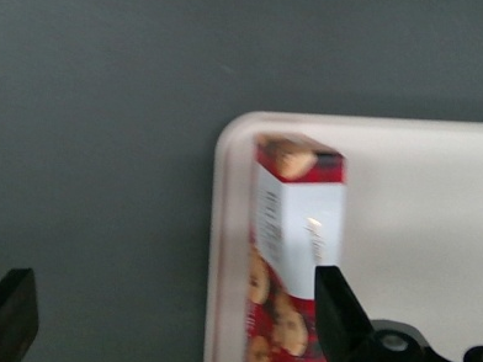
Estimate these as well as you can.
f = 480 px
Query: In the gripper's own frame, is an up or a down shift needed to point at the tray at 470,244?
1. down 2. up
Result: 1
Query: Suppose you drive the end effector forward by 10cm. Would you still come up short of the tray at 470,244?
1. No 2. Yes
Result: 2
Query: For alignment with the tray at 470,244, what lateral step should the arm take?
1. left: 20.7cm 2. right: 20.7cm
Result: 2
